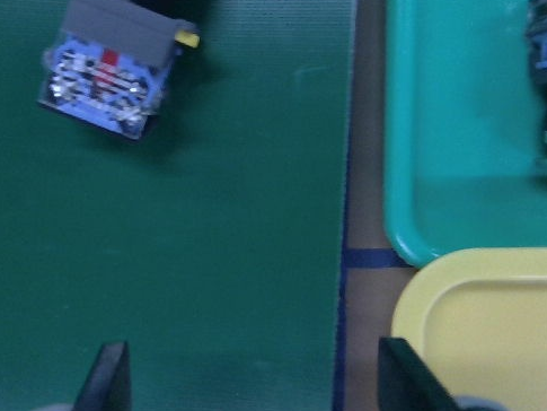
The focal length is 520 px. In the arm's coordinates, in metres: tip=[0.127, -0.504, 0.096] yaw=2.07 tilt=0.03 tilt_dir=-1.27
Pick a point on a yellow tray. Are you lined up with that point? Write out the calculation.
Yellow tray: at (485, 314)
Going straight down, the gripper lands at: (249, 328)
Offset right in the image ≈ 0.117 m
Offset up in the image ≈ -0.021 m (as if seen from straight overhead; perspective puts the point's pixel above the landing spot)
Image right, in the arm's axes = (cos(yaw), sin(yaw)) = (cos(2.07), sin(2.07)) = (-0.479, 0.878)
Image up, in the arm's axes = (-sin(yaw), cos(yaw)) = (-0.878, -0.479)
Move = offset right · image right + offset up · image up = 0.117 · (-0.479, 0.878) + (-0.021) · (-0.878, -0.479) = (-0.038, 0.113) m
Goal = tip + move = (0.127, -0.504) + (-0.038, 0.113) = (0.089, -0.391) m
Length of the move = √((-0.038)² + 0.113²) = 0.119 m
Lined up (within 0.02 m)? 0.119 ≥ 0.02, so no
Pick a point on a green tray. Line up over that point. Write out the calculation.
Green tray: at (473, 183)
Going straight down, the gripper lands at: (249, 328)
Offset right in the image ≈ 0.109 m
Offset up in the image ≈ 0.044 m
Image right, in the arm's axes = (cos(yaw), sin(yaw)) = (cos(2.07), sin(2.07)) = (-0.479, 0.878)
Image up, in the arm's axes = (-sin(yaw), cos(yaw)) = (-0.878, -0.479)
Move = offset right · image right + offset up · image up = 0.109 · (-0.479, 0.878) + 0.044 · (-0.878, -0.479) = (-0.091, 0.075) m
Goal = tip + move = (0.127, -0.504) + (-0.091, 0.075) = (0.036, -0.429) m
Length of the move = √((-0.091)² + 0.075²) = 0.118 m
Already lined up (within 0.02 m)? 0.118 ≥ 0.02, so no
